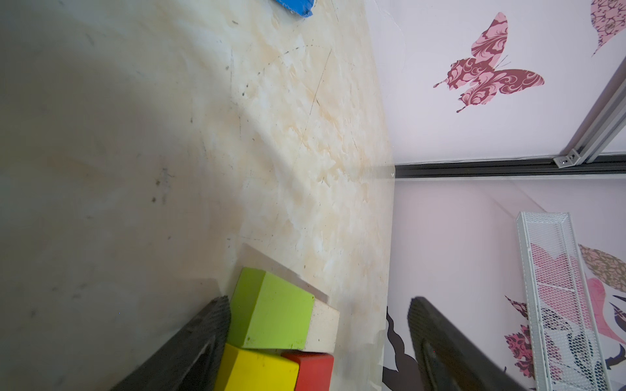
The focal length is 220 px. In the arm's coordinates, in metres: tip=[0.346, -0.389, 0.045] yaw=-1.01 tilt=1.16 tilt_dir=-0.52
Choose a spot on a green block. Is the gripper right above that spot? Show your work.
Green block: at (270, 306)
Where the gripper would land: (273, 299)
Error right in the image: about -0.002 m
Error up in the image: about -0.002 m
Image right, in the arm's axes = (cos(yaw), sin(yaw)) = (cos(-1.01), sin(-1.01)) = (0.532, -0.847)
Image up, in the arm's axes = (-sin(yaw), cos(yaw)) = (0.847, 0.532)
Move = error right * image right + error up * image up = -0.002 * (0.532, -0.847) + (-0.002) * (0.847, 0.532) = (-0.003, 0.001) m
New position = tip + move = (0.346, -0.389) + (-0.003, 0.001) = (0.343, -0.388) m
Distance to move = sqrt((-0.003)^2 + 0.001^2) = 0.003 m
Lined up (within 0.02 m)? 0.003 < 0.02, so yes
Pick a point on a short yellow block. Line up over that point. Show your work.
Short yellow block: at (251, 371)
Where the gripper would land: (273, 299)
Error right in the image: about -0.015 m
Error up in the image: about -0.022 m
Image right, in the arm's axes = (cos(yaw), sin(yaw)) = (cos(-1.01), sin(-1.01)) = (0.532, -0.847)
Image up, in the arm's axes = (-sin(yaw), cos(yaw)) = (0.847, 0.532)
Move = error right * image right + error up * image up = -0.015 * (0.532, -0.847) + (-0.022) * (0.847, 0.532) = (-0.027, 0.001) m
New position = tip + move = (0.346, -0.389) + (-0.027, 0.001) = (0.319, -0.388) m
Distance to move = sqrt((-0.027)^2 + 0.001^2) = 0.027 m
Lined up before moving (within 0.02 m)? 0.027 >= 0.02, so no
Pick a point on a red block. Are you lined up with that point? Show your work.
Red block: at (316, 363)
Where the gripper would land: (273, 299)
Error right in the image: about 0.043 m
Error up in the image: about -0.059 m
Image right, in the arm's axes = (cos(yaw), sin(yaw)) = (cos(-1.01), sin(-1.01)) = (0.532, -0.847)
Image up, in the arm's axes = (-sin(yaw), cos(yaw)) = (0.847, 0.532)
Move = error right * image right + error up * image up = 0.043 * (0.532, -0.847) + (-0.059) * (0.847, 0.532) = (-0.027, -0.068) m
New position = tip + move = (0.346, -0.389) + (-0.027, -0.068) = (0.319, -0.457) m
Distance to move = sqrt((-0.027)^2 + (-0.068)^2) = 0.073 m
Lined up (within 0.02 m)? 0.073 >= 0.02, so no
